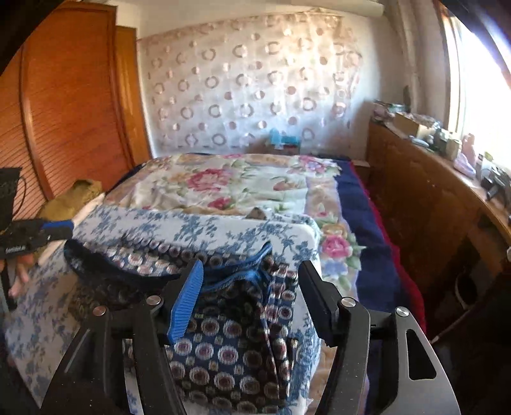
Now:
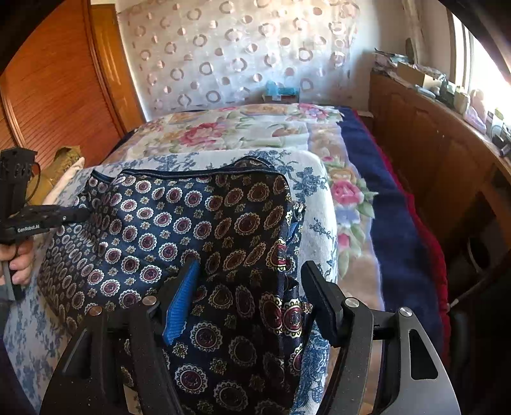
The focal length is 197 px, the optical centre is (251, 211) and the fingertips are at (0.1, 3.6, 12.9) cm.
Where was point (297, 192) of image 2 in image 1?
[295, 262]
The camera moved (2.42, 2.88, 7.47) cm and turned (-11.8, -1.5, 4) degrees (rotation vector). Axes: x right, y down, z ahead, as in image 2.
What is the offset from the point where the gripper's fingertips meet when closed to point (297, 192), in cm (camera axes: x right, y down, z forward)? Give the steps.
In image 1: (295, 262)
Lens distortion: too large to triangulate
Depth: about 18.5 cm
Right of the camera = (x - centre x) * depth / focal length = (297 - 251) * 18.5 / 197 = 4.3 cm
Down from the camera = (y - centre y) * depth / focal length = (192 - 211) * 18.5 / 197 = -1.8 cm
From the fingertips = (right, down, depth) - fingertips = (4.3, -1.8, 18.5) - (0.1, 3.6, 12.9) = (4.2, -5.4, 5.6) cm
Between the fingers? no
